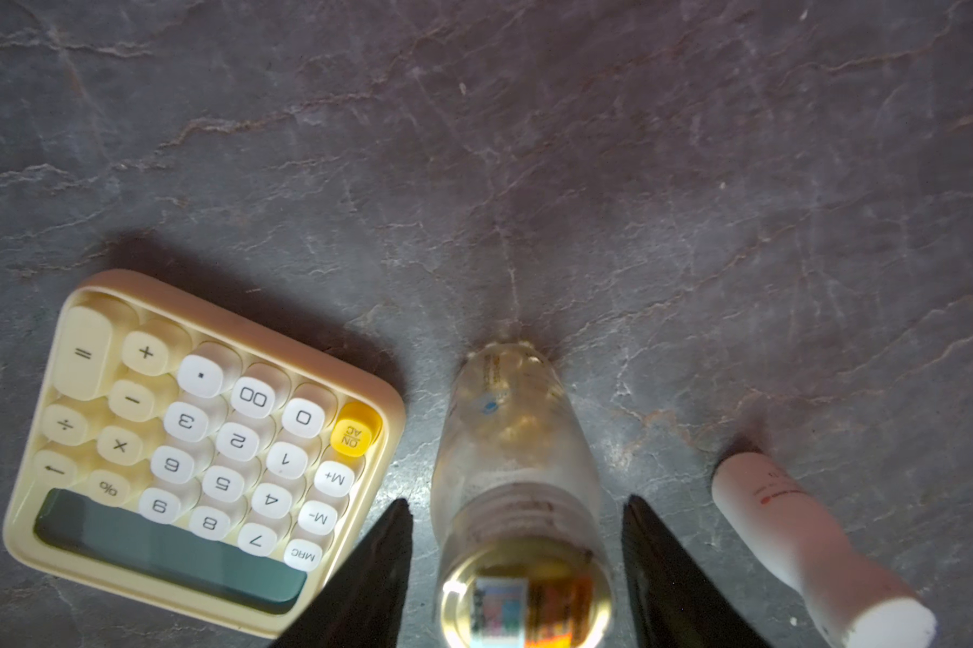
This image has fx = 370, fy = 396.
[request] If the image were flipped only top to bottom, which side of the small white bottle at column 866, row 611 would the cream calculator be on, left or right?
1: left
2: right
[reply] 1
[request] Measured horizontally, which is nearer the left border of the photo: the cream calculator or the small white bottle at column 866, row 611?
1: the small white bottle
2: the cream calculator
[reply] 2
